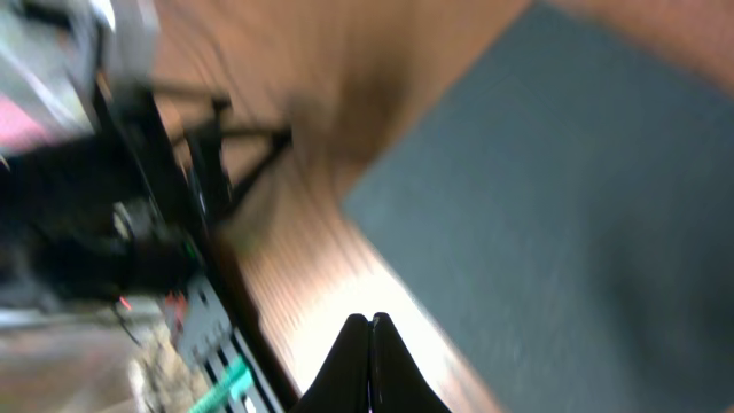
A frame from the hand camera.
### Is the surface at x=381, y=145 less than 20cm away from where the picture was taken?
No.

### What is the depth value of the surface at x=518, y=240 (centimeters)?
27.6cm.

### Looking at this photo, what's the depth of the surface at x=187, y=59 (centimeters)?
49.1cm.

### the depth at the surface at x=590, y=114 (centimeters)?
27.0cm.

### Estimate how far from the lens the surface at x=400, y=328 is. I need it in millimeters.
302mm.

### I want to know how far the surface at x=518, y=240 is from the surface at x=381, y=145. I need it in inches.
5.7in.

